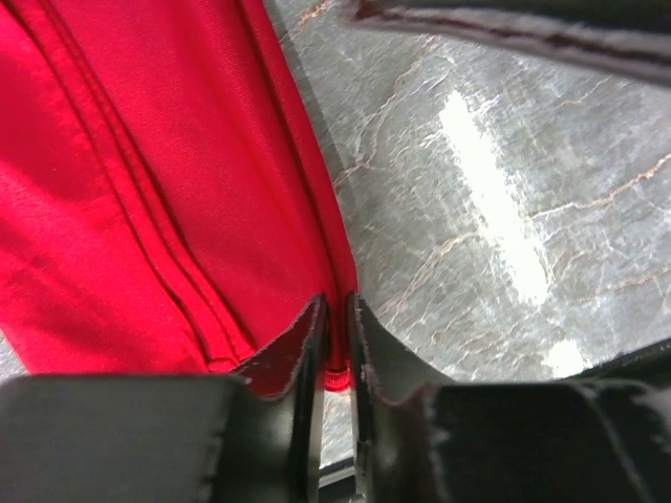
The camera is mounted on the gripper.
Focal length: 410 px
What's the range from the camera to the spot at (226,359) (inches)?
6.8 in
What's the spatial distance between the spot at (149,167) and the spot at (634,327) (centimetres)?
19.5 cm
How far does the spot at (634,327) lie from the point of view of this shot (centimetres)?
15.9 cm
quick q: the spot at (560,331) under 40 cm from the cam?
yes
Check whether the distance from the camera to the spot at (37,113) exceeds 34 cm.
no
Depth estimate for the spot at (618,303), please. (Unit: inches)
6.2 in
